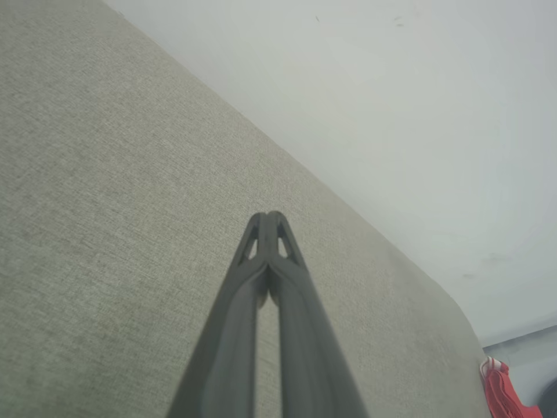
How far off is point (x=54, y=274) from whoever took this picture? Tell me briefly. Maybe 0.150 m.
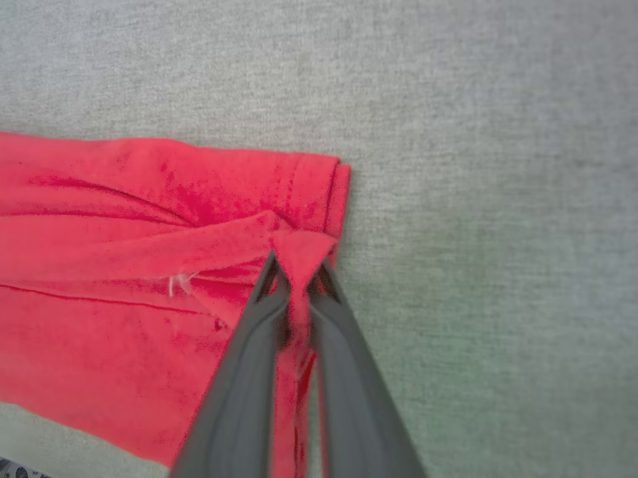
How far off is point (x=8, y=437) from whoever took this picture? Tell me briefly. Maybe 0.159 m.
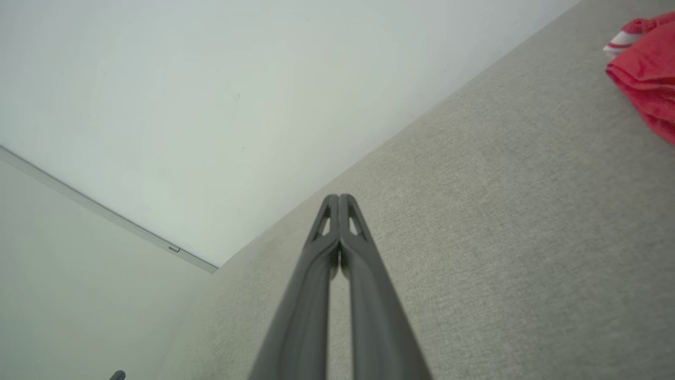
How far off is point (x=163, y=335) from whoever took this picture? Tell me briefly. Maybe 0.801 m.
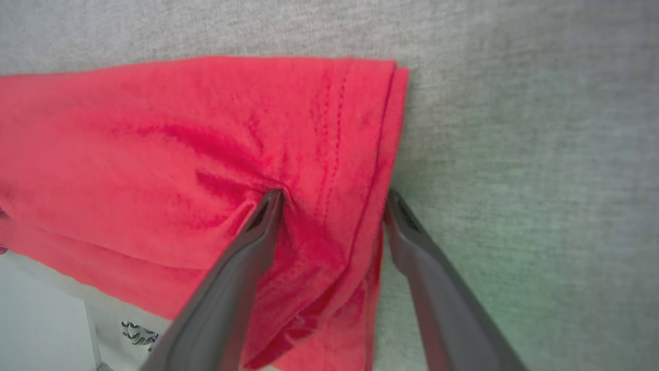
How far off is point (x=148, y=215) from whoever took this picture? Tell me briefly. Maybe 0.125 m.
